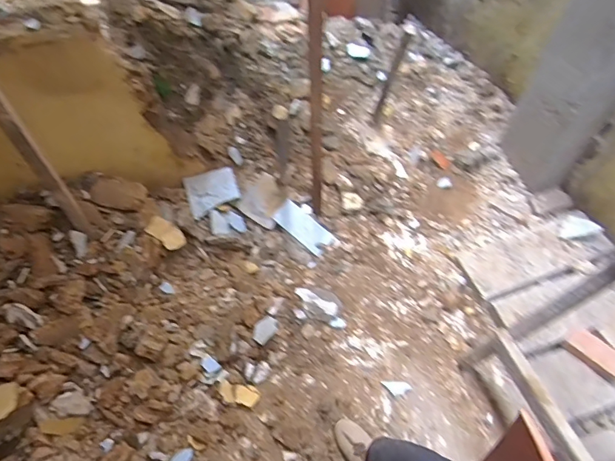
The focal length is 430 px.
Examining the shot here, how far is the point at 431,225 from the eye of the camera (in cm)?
193.9

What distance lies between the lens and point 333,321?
1659mm

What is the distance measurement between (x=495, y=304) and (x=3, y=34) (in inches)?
72.11

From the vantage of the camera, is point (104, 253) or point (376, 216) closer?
point (104, 253)

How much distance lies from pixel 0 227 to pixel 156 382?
764 millimetres

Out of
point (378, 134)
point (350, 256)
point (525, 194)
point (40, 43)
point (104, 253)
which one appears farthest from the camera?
point (378, 134)

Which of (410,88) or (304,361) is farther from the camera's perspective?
(410,88)

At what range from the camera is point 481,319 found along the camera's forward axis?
1687 mm

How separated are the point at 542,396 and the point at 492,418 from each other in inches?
11.77

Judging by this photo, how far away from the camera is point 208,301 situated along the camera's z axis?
1.699 meters

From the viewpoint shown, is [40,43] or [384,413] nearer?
[40,43]

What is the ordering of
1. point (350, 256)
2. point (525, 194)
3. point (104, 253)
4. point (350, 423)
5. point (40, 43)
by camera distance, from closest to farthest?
point (40, 43) → point (350, 423) → point (104, 253) → point (350, 256) → point (525, 194)

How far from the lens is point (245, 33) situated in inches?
78.59

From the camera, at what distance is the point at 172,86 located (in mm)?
1815

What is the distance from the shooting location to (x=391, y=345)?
1620mm

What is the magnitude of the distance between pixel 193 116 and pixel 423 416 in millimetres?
1458

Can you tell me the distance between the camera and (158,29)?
173.8 cm

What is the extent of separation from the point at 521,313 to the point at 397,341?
473mm

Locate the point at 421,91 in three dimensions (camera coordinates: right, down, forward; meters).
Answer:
(0.615, -0.750, 2.348)

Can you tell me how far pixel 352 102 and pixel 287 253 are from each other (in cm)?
98.1

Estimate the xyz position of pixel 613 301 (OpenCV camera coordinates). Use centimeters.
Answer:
(117.4, 27.4, 166.6)

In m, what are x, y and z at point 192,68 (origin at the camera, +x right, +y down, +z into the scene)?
(-0.486, -0.683, 1.834)

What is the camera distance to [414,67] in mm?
2387
